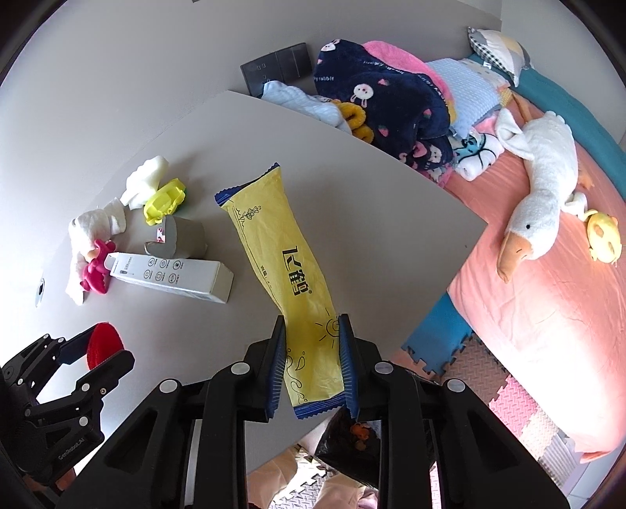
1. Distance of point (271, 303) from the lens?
about 180 millimeters
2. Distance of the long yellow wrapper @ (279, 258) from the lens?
about 124 millimeters
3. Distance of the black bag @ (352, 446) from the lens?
about 659 millimeters
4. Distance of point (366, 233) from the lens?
about 193 millimeters
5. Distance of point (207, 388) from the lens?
about 64 millimeters
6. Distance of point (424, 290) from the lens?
about 167 millimeters
